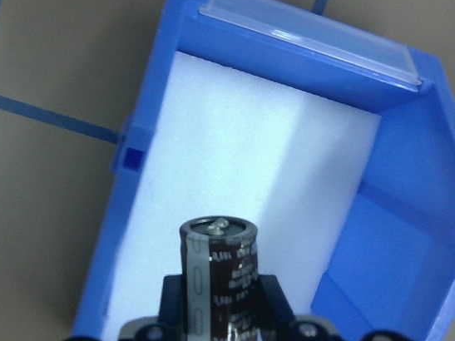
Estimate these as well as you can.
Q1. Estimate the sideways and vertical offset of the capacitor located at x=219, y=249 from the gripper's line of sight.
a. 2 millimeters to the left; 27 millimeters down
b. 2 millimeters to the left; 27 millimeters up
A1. b

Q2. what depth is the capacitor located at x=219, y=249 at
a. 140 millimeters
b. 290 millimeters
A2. a

